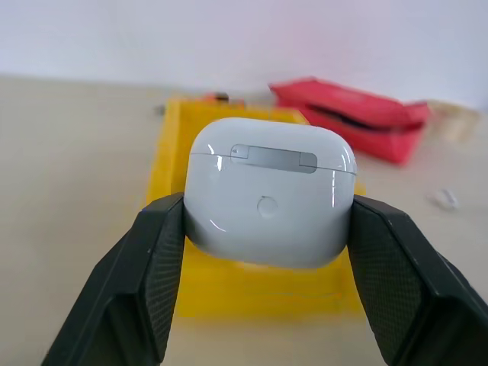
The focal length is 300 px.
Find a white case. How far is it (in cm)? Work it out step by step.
Position in the image: (270, 188)
Edge pixels: (186, 183), (351, 203)
Size in the image = √((351 - 186)² + (203 - 183)²) = 166 px
Physical size ≈ 5.0 cm
Distance from the camera = focal length × physical size / size in the image = 300 × 5.0 / 166 = 9.0 cm
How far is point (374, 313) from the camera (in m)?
0.074
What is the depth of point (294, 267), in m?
0.090
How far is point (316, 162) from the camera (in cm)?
8.7
